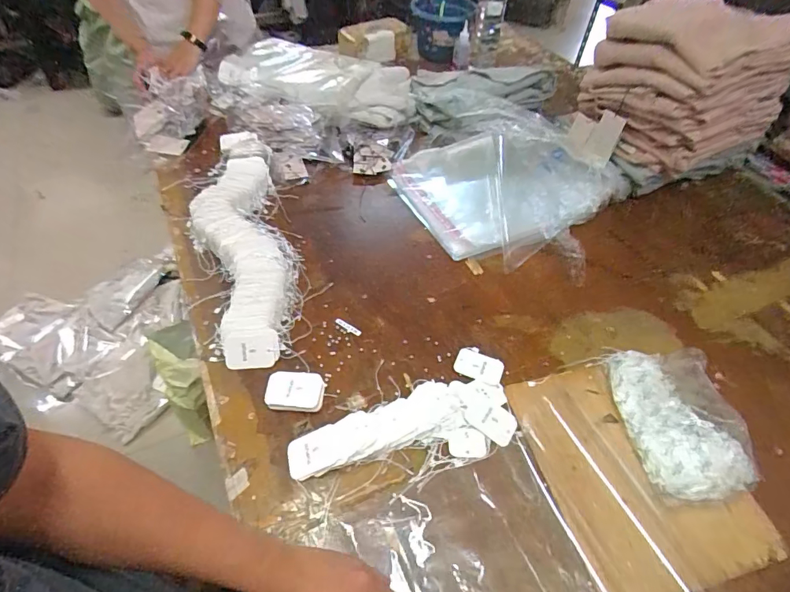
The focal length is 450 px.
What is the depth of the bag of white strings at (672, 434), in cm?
57.9
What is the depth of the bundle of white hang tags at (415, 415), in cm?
59.0
